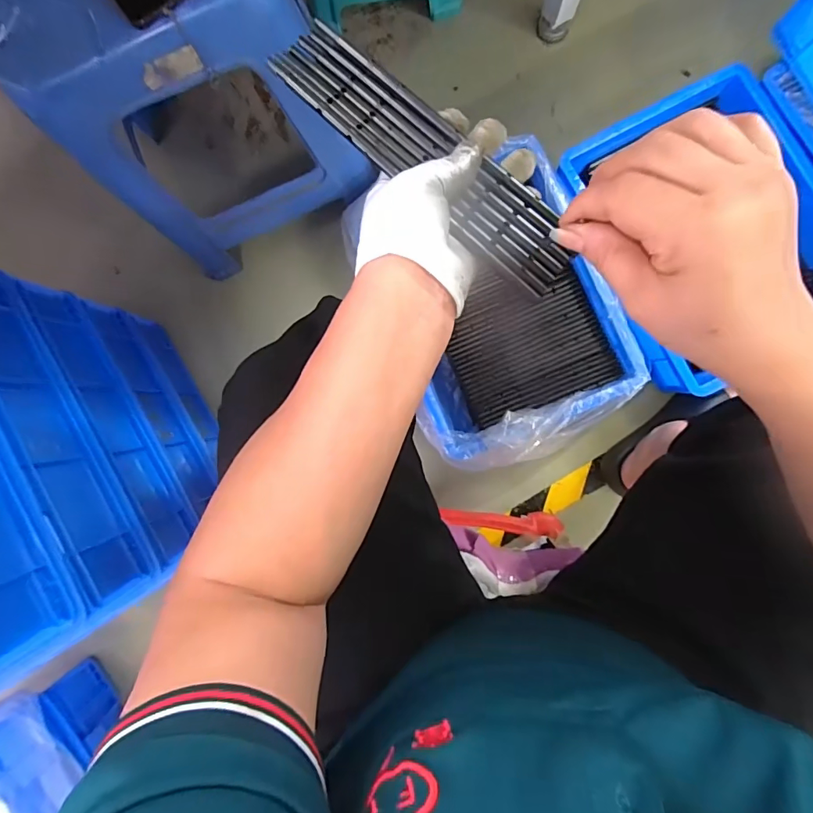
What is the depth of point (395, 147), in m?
0.29
